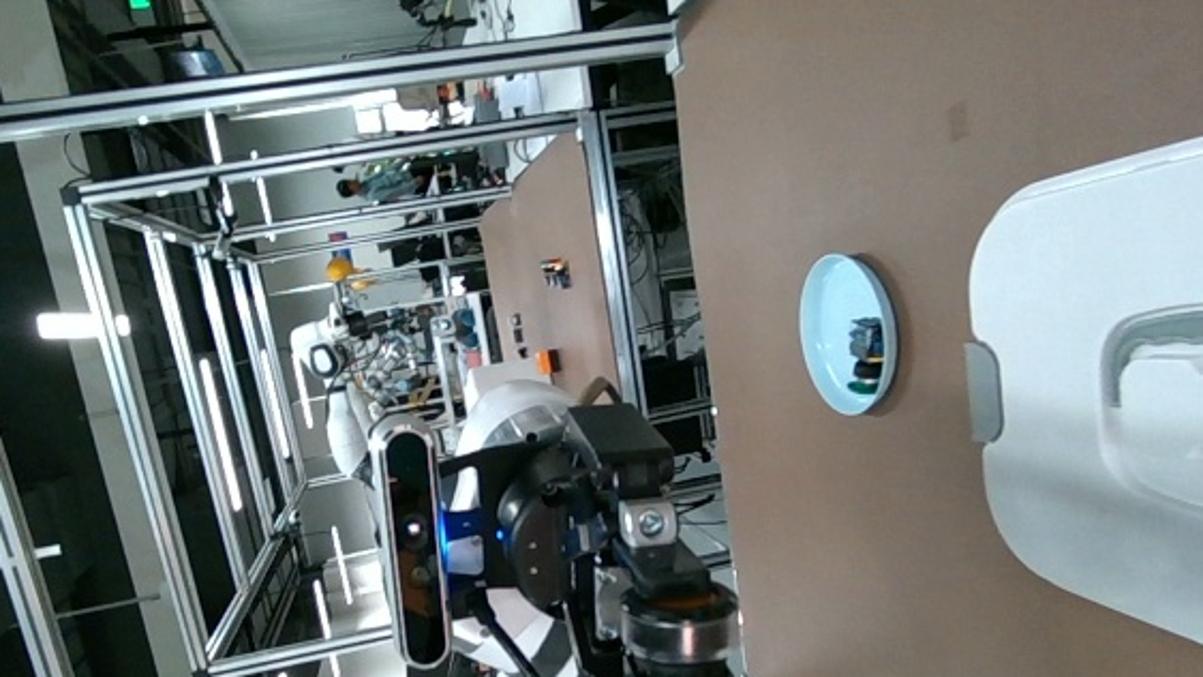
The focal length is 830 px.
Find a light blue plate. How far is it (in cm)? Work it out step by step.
Position in the image: (842, 294)
Edge pixels: (848, 258), (848, 414)
Apparent span = 414 - 258 = 156 px
Actual span ≈ 17.5 cm
Depth = focal length * actual span / apparent span = 830 * 17.5 / 156 = 93.1 cm
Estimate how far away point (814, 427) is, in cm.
108.9
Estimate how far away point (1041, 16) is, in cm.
60.5
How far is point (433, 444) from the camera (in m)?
0.357
